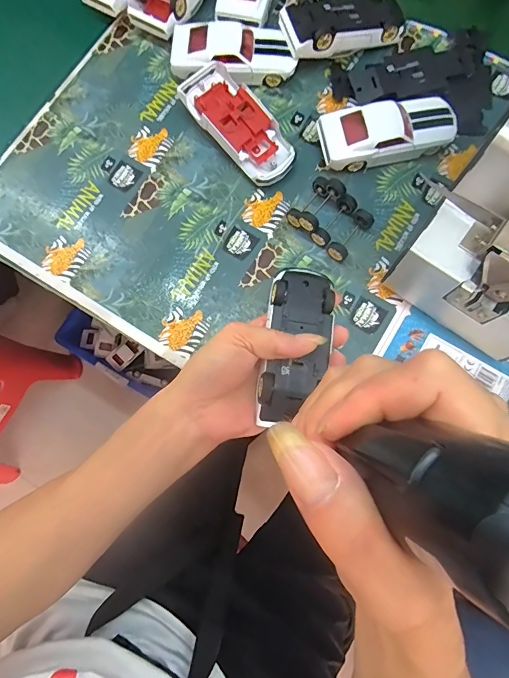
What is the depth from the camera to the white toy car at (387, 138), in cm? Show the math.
Edge pixels: (320, 145), (456, 117)
Actual size parallel to the image plane ≈ 13.7 cm
Size in the image = √((456 − 320)² + (145 − 117)²) = 139 px
Focal length ≈ 400 px
Depth = focal length × actual size ÷ size in the image = 400 × 13.7 ÷ 139 = 39.4 cm
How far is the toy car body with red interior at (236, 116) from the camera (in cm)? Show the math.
Edge pixels: (193, 74), (286, 174)
Actual size parallel to the image plane ≈ 13.6 cm
Size in the image = √((286 − 193)² + (174 − 74)²) = 137 px
Depth = focal length × actual size ÷ size in the image = 400 × 13.6 ÷ 137 = 39.7 cm
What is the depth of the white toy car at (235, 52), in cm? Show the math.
Edge pixels: (171, 48), (297, 60)
Actual size parallel to the image plane ≈ 13.2 cm
Size in the image = √((297 − 171)² + (60 − 48)²) = 127 px
Depth = focal length × actual size ÷ size in the image = 400 × 13.2 ÷ 127 = 41.6 cm
